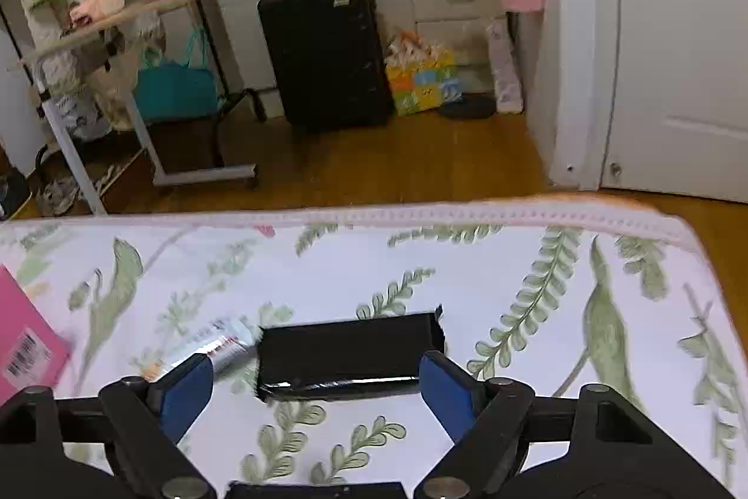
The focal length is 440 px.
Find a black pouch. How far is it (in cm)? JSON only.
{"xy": [371, 357], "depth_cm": 26.6}
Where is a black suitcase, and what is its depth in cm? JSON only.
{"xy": [321, 35], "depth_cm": 129.8}
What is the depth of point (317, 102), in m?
1.476
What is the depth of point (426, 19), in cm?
140.3
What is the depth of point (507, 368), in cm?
24.6
